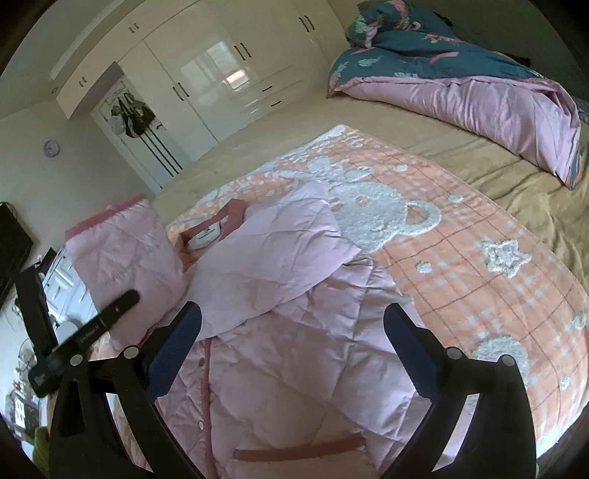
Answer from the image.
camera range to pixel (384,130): 0.53 m
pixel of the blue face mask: not in the image
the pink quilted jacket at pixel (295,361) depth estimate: 0.22 m
